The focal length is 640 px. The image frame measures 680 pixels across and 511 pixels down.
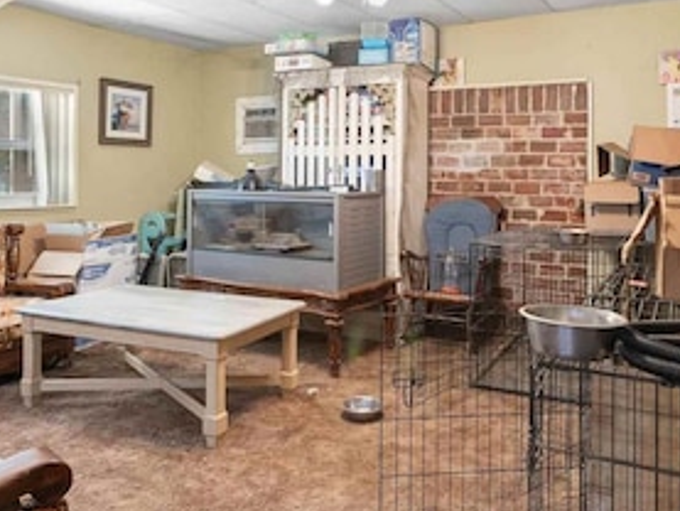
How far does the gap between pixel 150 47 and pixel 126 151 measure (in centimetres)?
87

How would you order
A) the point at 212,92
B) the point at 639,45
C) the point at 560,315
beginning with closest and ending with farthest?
1. the point at 560,315
2. the point at 639,45
3. the point at 212,92

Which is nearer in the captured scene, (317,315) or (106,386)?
(106,386)

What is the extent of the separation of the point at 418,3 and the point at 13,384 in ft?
10.4

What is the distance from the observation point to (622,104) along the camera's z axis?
3.86 metres

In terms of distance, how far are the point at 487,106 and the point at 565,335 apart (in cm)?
344

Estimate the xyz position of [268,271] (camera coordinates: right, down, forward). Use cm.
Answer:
(-44, 7, 418)

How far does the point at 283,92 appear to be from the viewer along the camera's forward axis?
15.2 ft

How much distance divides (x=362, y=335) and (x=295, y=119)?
5.28 feet

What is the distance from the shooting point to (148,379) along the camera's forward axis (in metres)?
3.29

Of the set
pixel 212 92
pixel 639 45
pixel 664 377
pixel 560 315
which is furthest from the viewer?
pixel 212 92

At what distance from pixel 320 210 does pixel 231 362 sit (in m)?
1.05

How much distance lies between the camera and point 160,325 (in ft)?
9.78

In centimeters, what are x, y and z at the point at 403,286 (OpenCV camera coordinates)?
(44, 18, 439)

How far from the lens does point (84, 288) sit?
4032 mm

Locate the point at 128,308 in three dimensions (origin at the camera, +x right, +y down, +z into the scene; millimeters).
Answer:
(-1041, 235, 3311)

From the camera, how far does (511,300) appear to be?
4314 mm

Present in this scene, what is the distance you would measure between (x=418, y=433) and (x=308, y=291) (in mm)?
1212

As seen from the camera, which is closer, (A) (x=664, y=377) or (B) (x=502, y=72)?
(A) (x=664, y=377)

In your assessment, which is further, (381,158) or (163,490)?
(381,158)

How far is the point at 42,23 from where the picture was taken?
4277 mm

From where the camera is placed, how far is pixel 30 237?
13.9 ft

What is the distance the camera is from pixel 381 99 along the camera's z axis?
428 centimetres
